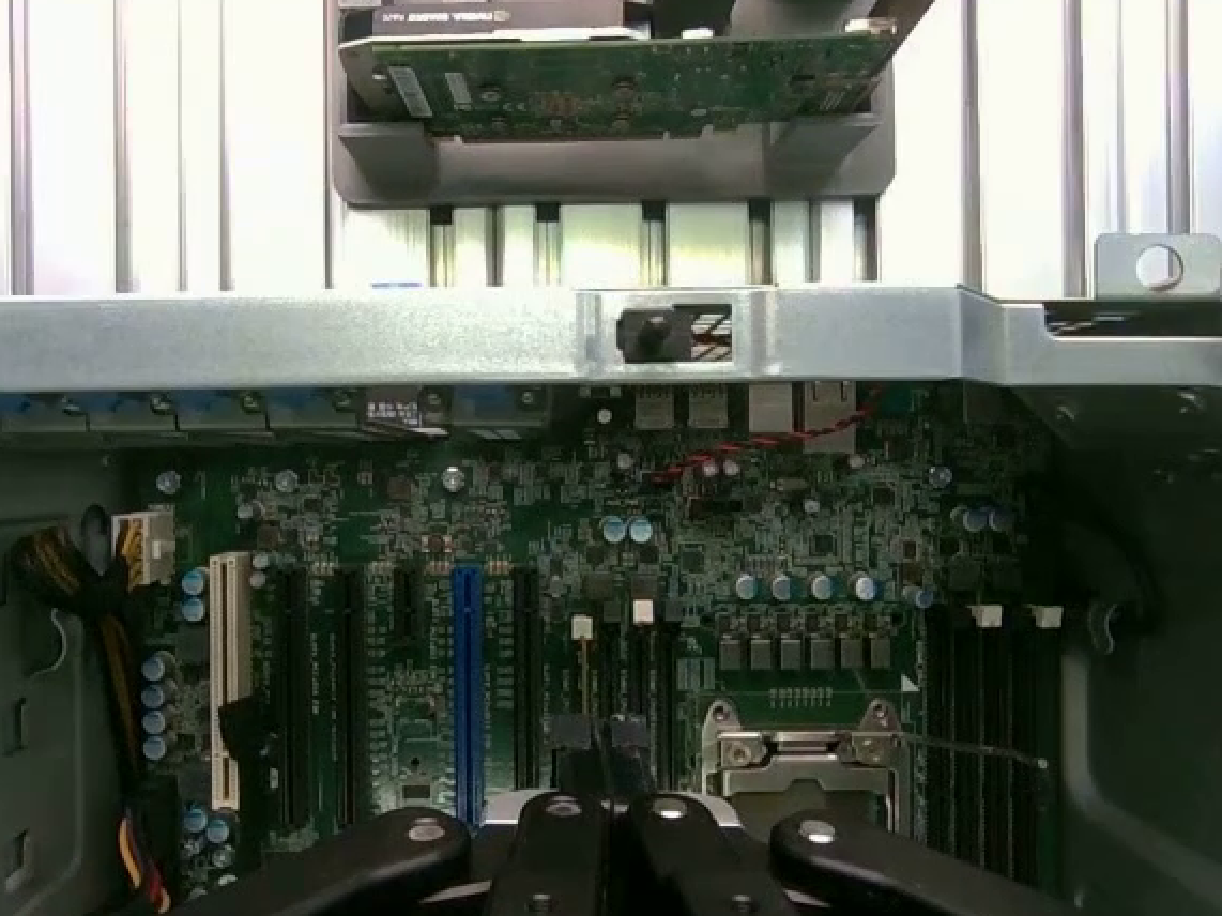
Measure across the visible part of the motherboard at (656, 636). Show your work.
Actual size ≈ 32.1 cm
Endpoints: (145, 642), (1057, 633)
Apparent size = sqrt((1057 - 145)^2 + (642 - 633)^2) = 912 px
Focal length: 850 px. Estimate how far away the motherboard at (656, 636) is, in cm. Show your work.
Distance = focal length * actual size / apparent size = 850 * 32.1 / 912 = 29.9 cm
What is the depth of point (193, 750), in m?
0.296
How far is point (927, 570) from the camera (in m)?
0.295
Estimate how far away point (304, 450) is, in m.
0.296
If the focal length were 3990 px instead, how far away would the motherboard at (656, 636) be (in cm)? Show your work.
Distance = focal length * actual size / apparent size = 3990 * 32.1 / 912 = 140.4 cm
